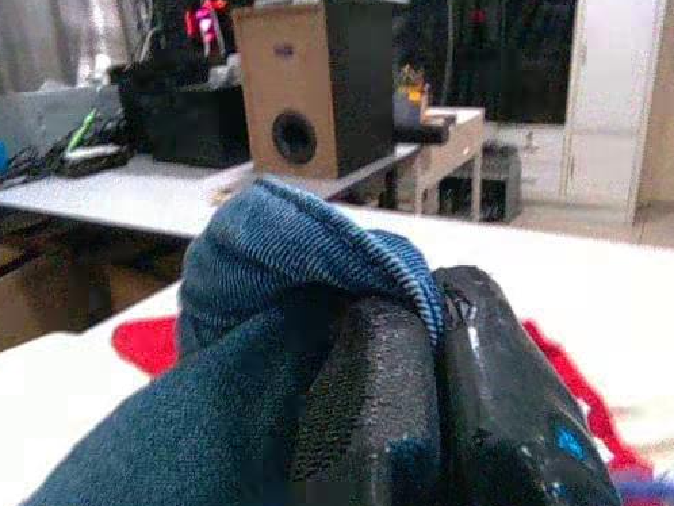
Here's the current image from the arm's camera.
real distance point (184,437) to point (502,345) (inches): 2.3
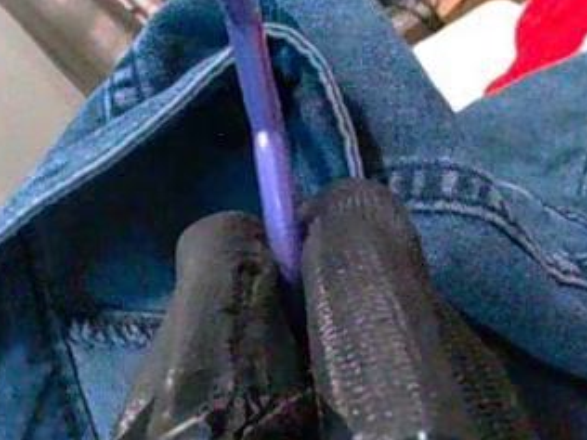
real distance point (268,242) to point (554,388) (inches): 4.2
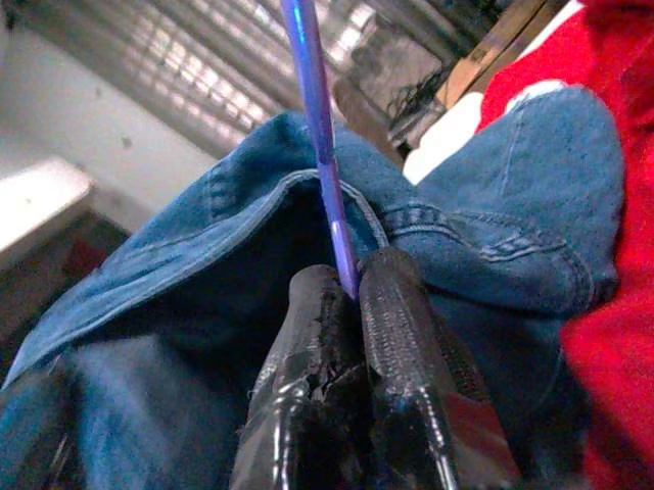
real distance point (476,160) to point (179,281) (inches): 6.3
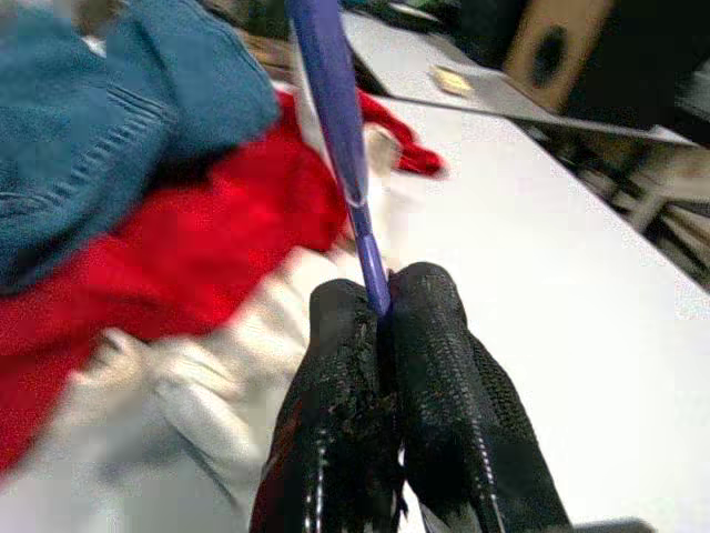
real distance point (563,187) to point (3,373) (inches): 23.6
